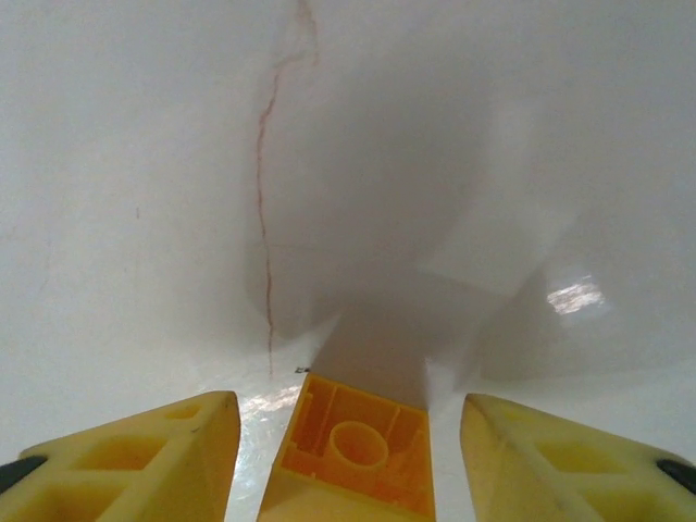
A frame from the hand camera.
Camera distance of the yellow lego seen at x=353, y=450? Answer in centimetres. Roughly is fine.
Relative to the camera, the yellow lego seen at x=353, y=450 sits at a depth of 9 centimetres.
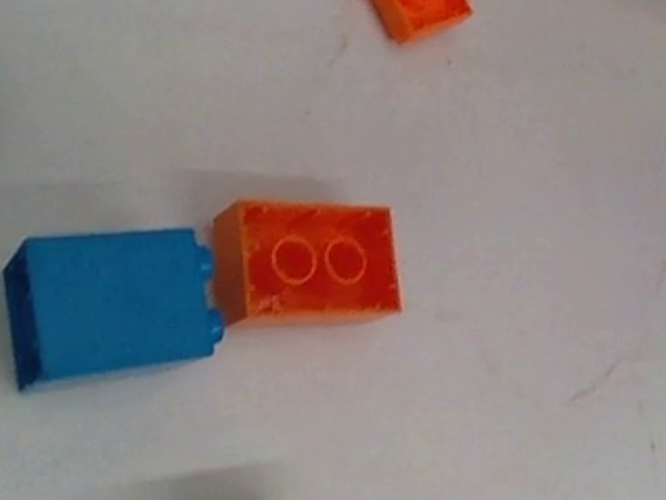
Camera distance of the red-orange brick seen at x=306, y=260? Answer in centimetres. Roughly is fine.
Relative to the camera, the red-orange brick seen at x=306, y=260 sits at a depth of 23 centimetres.
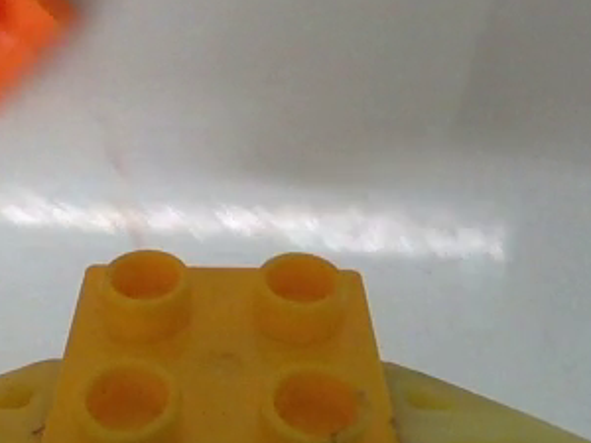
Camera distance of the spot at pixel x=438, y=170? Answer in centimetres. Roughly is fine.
Relative to the camera, the spot at pixel x=438, y=170 sits at a depth of 14 centimetres.
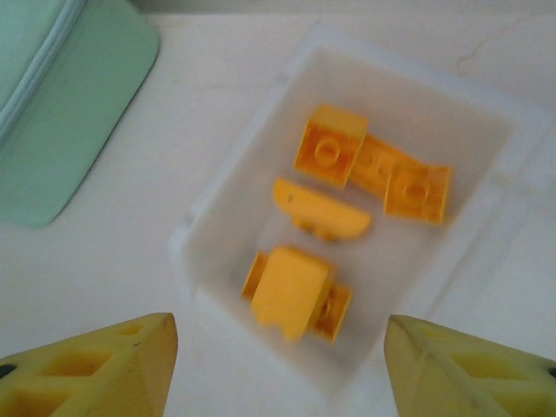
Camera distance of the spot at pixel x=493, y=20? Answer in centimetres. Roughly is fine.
Relative to the camera, the spot at pixel x=493, y=20 sits at a depth of 23 centimetres.
